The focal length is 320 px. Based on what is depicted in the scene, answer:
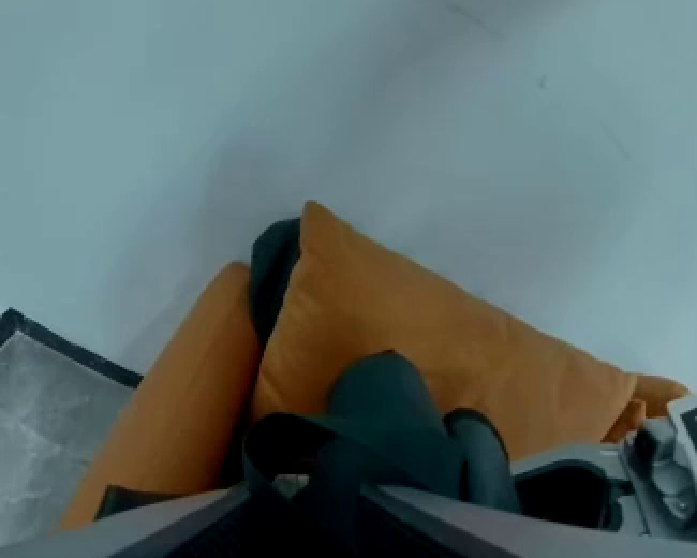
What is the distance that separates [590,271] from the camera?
449 millimetres

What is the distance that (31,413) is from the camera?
56.6 centimetres

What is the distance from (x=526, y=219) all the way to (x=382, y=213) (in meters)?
0.195

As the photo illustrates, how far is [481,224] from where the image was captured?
0.431 metres

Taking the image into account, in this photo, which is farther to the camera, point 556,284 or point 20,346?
point 20,346

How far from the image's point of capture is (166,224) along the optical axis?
1.468 feet

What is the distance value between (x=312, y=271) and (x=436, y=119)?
9.47 inches

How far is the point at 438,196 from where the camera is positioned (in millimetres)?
416

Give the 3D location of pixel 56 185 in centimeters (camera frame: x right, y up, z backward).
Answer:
(-46.3, 17.3, -40.9)

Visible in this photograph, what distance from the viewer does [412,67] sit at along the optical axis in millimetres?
340

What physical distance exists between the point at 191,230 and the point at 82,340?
46.1 cm

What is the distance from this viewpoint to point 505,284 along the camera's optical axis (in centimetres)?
47.4

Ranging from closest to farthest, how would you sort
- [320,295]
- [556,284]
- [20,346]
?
[320,295] < [556,284] < [20,346]

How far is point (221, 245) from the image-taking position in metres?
0.465

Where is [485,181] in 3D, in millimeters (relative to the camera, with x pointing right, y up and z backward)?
(173, 126, -401)

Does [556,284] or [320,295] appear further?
[556,284]

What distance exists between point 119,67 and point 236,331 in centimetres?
37.6

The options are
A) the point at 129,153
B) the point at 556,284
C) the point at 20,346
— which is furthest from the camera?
the point at 20,346

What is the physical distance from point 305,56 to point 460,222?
0.275 meters

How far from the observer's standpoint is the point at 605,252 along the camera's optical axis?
1.413 ft

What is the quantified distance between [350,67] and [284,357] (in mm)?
321

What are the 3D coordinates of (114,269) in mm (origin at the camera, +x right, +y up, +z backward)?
(-410, 30, -493)
